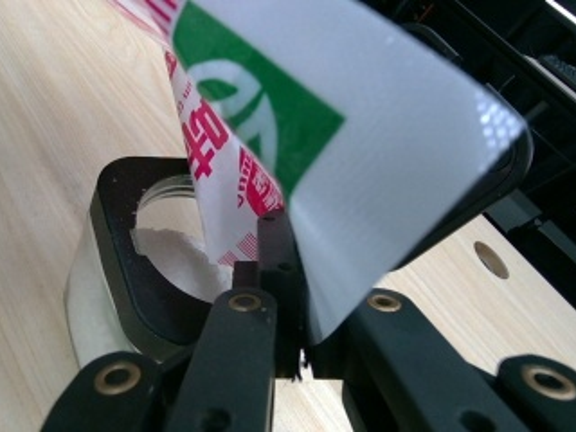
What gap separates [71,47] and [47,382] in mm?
250

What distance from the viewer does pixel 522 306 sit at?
16.64 inches

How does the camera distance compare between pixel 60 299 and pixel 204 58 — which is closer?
pixel 204 58

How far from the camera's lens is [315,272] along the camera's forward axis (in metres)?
0.08

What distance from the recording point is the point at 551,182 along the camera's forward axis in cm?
164.6

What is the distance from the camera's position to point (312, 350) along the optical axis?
8.0 cm

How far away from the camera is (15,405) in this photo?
140 millimetres

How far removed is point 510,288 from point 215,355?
454 mm

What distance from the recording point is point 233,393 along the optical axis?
53 millimetres

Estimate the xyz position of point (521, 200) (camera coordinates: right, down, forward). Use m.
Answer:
(0.885, -0.058, 1.557)

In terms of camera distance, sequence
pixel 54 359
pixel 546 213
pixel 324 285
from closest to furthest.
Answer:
pixel 324 285
pixel 54 359
pixel 546 213

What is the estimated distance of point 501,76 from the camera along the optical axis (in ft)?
5.22

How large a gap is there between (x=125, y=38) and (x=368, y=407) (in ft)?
1.20

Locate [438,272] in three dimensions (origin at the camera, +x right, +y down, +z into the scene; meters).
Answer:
(0.138, 0.053, 0.373)

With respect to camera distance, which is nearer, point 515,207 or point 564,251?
point 564,251

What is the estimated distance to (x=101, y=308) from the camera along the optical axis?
12.9 cm

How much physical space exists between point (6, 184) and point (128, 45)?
0.628ft
